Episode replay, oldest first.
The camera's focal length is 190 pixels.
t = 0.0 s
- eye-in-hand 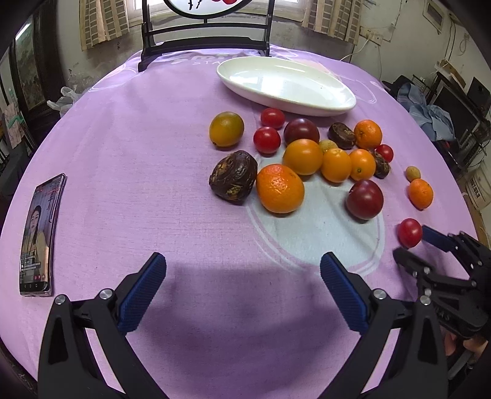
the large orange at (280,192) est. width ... 3.9 cm.
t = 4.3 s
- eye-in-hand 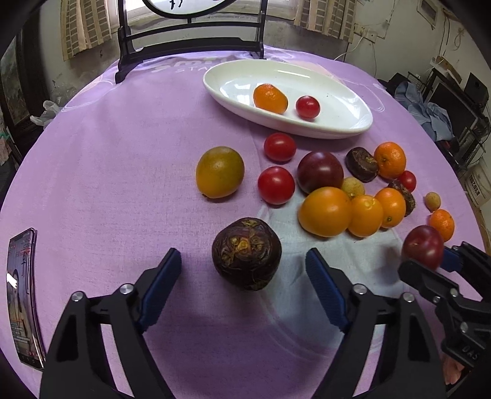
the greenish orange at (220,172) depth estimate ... 13.2 cm.
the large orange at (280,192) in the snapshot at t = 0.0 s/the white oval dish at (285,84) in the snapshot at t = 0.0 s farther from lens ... The white oval dish.
